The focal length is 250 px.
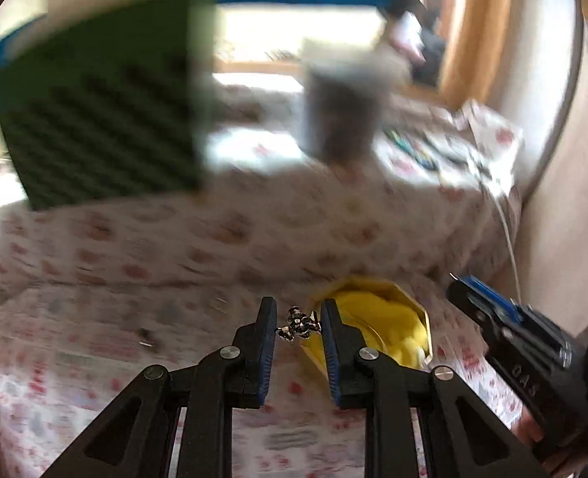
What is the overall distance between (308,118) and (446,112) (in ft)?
0.840

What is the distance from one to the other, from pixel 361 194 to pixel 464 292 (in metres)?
0.116

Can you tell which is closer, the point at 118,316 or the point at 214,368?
the point at 214,368

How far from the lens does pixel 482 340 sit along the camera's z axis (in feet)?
0.841

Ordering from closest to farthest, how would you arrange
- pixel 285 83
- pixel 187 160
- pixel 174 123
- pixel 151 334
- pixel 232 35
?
pixel 174 123 < pixel 187 160 < pixel 232 35 < pixel 151 334 < pixel 285 83

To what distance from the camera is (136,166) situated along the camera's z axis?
0.434ft

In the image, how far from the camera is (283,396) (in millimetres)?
194

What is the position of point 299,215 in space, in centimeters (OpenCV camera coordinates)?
(0.5, -2.0, 21.9)

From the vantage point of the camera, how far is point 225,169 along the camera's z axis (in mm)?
180

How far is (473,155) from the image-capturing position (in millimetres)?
258

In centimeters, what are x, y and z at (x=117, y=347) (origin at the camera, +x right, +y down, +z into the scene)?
(-18.2, 11.1, 19.5)

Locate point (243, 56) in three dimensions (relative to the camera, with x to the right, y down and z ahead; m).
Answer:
(-0.060, -0.217, 0.239)

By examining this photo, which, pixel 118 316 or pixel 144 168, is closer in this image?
pixel 144 168

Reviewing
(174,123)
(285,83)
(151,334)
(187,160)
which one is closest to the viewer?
(174,123)

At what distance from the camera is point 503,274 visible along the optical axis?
0.952 ft

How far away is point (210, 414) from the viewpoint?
48 mm

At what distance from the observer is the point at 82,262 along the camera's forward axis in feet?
0.673

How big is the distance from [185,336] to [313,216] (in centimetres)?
17.2

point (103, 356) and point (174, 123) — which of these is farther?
point (103, 356)

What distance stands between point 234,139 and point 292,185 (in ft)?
0.245

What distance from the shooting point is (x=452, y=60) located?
0.845 feet

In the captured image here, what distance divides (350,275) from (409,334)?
11.1 centimetres

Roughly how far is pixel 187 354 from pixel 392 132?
331 millimetres
